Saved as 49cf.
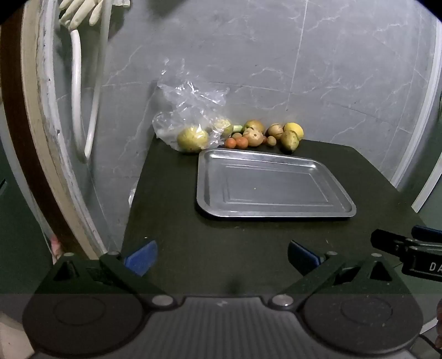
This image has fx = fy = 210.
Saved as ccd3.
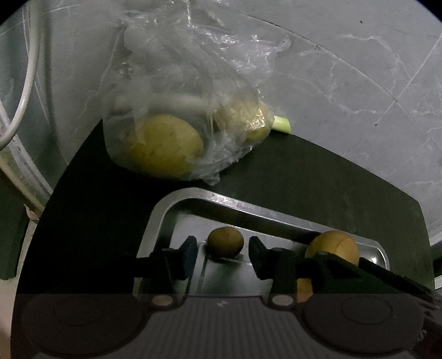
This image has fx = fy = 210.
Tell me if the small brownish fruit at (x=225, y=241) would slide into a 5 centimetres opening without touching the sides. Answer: Yes.
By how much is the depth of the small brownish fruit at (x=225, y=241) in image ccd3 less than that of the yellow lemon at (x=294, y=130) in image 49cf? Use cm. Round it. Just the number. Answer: 41
